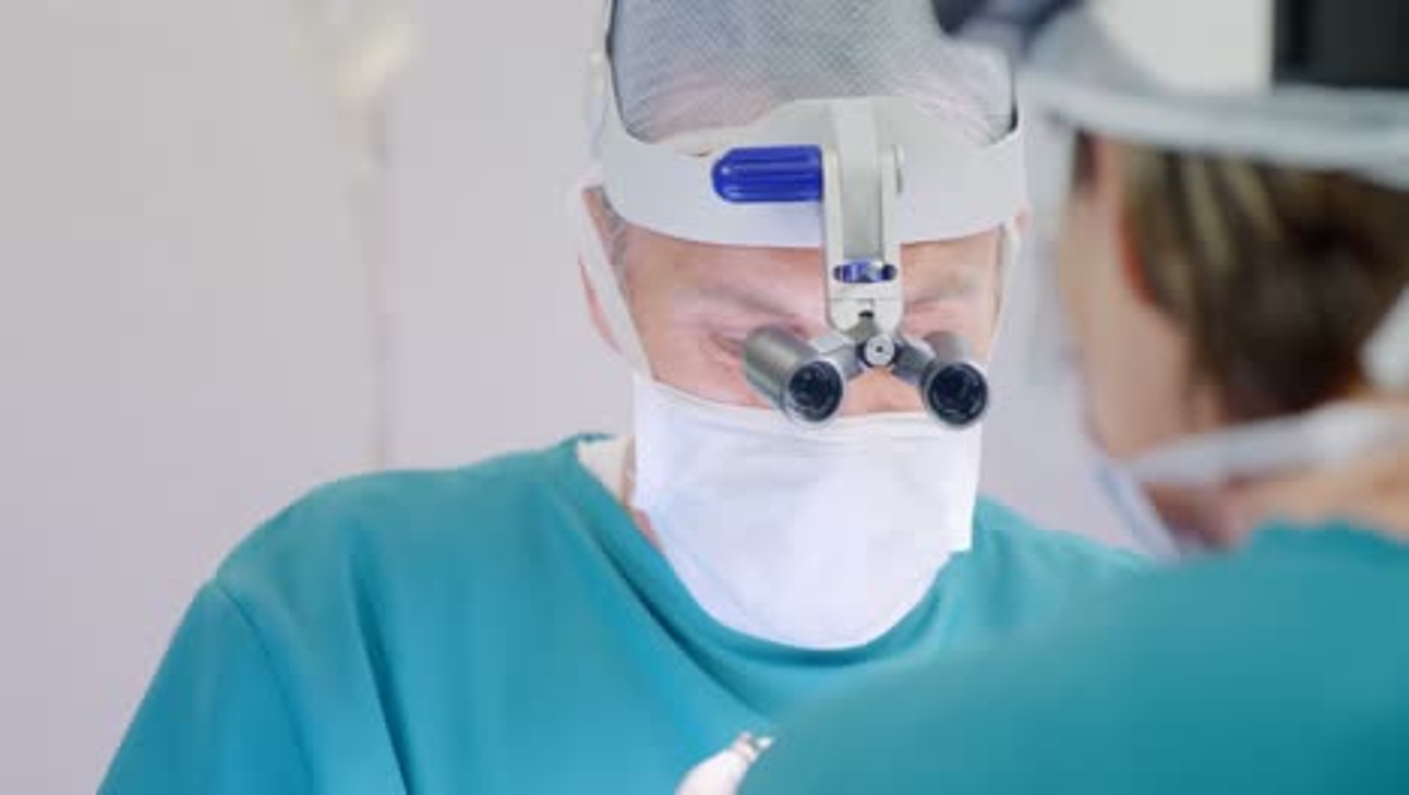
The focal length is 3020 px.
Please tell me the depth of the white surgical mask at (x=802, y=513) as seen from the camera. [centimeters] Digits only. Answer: 120
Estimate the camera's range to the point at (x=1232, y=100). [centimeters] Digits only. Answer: 79
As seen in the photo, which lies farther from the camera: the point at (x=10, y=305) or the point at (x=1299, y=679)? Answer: point at (x=10, y=305)
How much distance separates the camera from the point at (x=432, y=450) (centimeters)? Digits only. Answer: 173
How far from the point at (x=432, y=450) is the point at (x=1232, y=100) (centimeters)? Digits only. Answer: 100
